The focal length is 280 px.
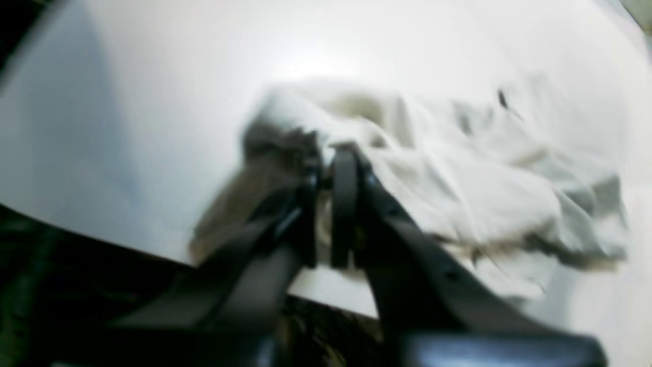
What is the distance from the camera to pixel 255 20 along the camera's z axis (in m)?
0.281

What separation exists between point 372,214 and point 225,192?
0.185 meters

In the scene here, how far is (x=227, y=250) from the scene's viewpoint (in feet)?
0.235

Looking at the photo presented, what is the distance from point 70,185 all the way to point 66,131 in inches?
1.74

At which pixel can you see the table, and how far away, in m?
[153,77], 0.242 m

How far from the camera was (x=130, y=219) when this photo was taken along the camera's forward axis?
0.218 m

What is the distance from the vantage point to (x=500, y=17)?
1.305ft

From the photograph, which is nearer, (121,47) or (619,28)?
(121,47)

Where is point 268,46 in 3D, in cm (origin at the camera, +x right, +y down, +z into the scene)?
(-6.4, -14.2, 28.1)

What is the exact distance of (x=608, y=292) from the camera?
367 millimetres

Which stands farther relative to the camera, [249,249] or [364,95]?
[364,95]

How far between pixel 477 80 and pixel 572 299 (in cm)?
30.0

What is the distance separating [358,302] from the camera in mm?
267

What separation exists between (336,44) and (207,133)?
171 millimetres

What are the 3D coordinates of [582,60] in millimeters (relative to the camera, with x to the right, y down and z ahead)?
(410, -206, 444)

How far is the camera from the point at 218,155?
0.248 m

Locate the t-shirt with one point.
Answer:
(458, 173)

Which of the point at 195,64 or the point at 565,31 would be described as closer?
the point at 195,64

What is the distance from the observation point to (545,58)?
1.354ft
